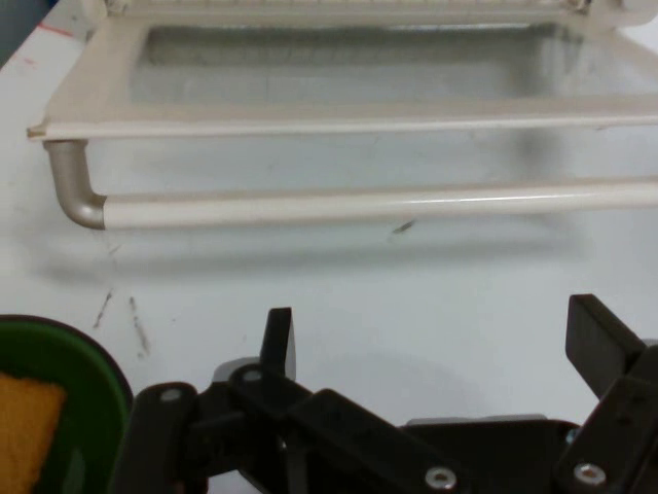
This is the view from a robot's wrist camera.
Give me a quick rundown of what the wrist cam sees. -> A black two-finger gripper is at the bottom of the frame, open over a white surface with a few dark scuff marks. Across the top is a cream-framed door with a clear window and a long bar handle, folded down flat. Part of a round container with something spongy-looking in it shows at the lower left.
If I'm looking through this camera, how far away is the lowered oven door at [93, 77]? -> 37.1 cm
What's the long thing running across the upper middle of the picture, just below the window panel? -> a bar handle
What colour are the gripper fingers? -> The gripper fingers are black.
How far into the scene is the bread at [24, 432], counting from the camera? -> 34.1 cm
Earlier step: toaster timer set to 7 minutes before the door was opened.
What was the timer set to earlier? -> 7 minutes
Range to the surface at [234, 346]? -> 41.6 cm
